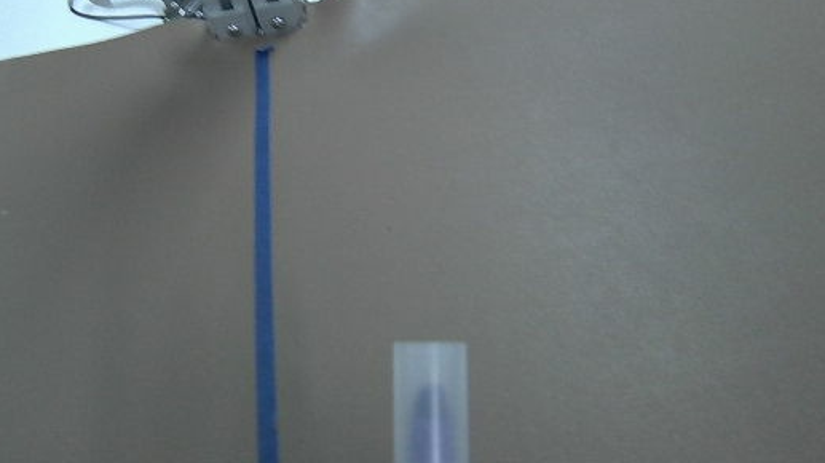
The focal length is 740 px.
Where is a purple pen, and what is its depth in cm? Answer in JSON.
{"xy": [430, 369], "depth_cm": 17.2}
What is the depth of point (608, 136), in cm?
43.4
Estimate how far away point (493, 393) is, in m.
0.349
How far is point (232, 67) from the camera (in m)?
0.522
